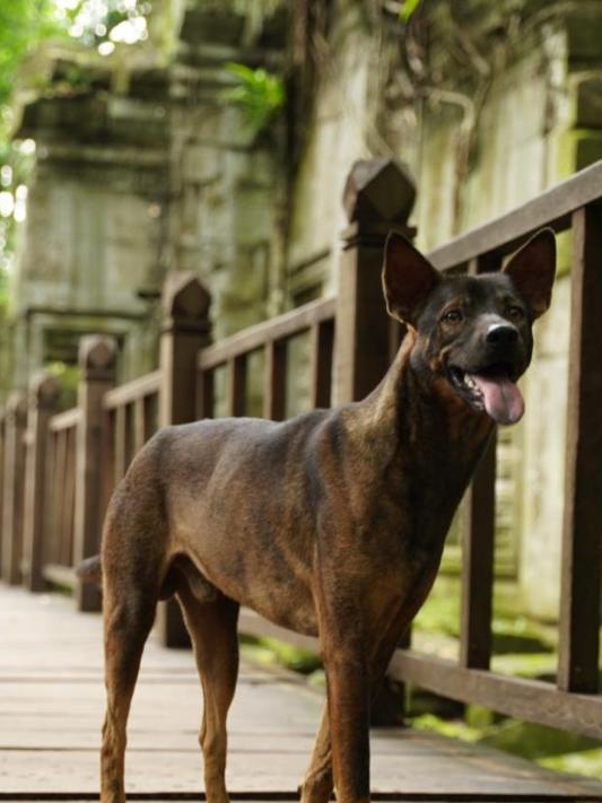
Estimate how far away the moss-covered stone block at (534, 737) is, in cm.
447.3
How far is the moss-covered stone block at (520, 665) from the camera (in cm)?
502.7
